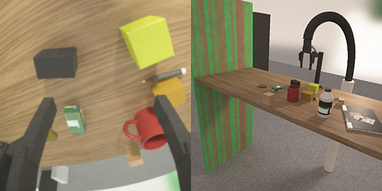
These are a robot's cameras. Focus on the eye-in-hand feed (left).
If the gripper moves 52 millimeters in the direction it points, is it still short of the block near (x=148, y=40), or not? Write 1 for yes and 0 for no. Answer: 1
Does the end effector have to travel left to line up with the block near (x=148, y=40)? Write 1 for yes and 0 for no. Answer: 0
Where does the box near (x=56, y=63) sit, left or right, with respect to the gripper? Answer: That's left.
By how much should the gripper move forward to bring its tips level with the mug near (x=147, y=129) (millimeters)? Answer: 84 millimeters or so.
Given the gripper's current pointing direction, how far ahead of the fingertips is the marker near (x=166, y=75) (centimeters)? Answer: Still 13.8 centimeters.
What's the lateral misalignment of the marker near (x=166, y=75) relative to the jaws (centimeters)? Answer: Best guess: 12.2 centimeters to the right.
